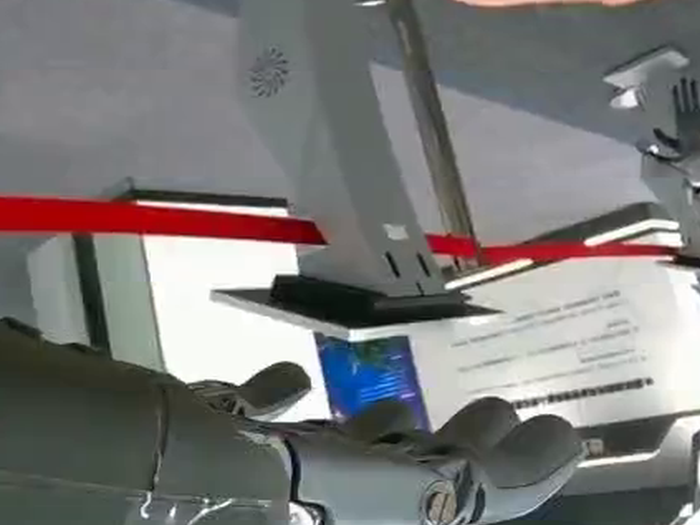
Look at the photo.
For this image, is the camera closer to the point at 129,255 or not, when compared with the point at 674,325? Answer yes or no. Yes.
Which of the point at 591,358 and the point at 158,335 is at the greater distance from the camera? The point at 591,358.
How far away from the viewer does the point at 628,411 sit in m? 6.80 m.
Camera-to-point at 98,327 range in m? 3.56 m.
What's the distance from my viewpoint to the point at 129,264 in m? 3.31 m.
